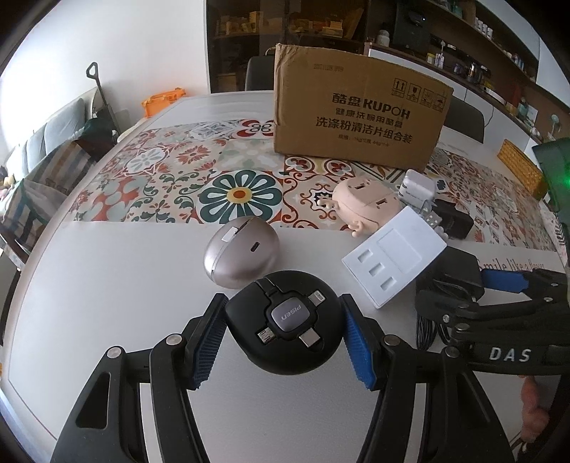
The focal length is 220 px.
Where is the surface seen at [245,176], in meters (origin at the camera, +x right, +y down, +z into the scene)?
(-0.044, -0.079, 0.250)

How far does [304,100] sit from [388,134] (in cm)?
12.1

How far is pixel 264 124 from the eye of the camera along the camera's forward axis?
362mm

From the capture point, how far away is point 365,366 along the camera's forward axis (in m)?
0.069

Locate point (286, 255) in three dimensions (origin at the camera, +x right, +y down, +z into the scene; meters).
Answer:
(0.003, 0.011, 0.181)

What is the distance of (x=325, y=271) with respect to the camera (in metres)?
0.172

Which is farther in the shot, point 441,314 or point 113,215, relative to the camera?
point 113,215

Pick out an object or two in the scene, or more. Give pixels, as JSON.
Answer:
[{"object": "black cable reel", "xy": [283, 326]}]

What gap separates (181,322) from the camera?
14.0 cm

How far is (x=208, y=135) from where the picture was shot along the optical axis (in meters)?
0.335

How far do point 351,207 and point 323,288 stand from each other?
0.305 ft

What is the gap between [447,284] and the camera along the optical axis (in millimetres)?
136

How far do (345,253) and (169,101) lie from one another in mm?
1552

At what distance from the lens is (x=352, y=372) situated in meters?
0.122

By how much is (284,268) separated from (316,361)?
93 mm

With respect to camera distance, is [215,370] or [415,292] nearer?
[215,370]

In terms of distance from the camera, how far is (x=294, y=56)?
174 millimetres

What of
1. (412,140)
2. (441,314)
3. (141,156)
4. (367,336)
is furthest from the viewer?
(141,156)
